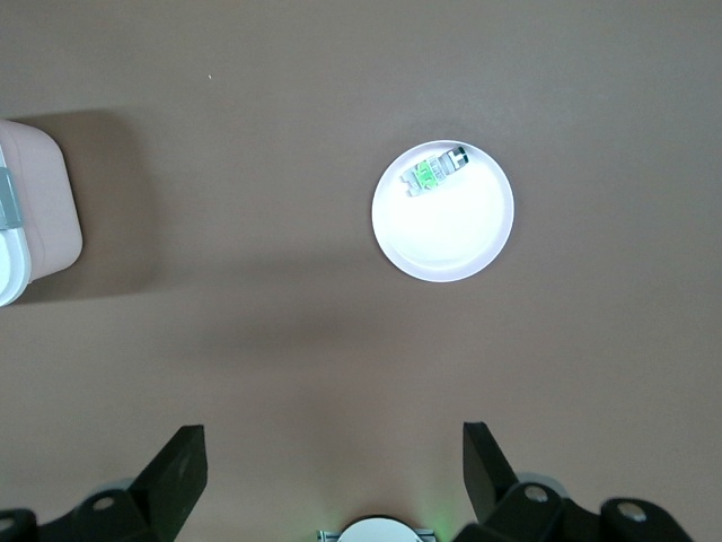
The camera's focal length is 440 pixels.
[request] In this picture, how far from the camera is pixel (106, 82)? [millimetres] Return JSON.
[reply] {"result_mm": 578}
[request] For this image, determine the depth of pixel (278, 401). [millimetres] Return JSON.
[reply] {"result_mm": 662}
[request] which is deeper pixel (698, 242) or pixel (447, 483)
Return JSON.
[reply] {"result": "pixel (447, 483)"}
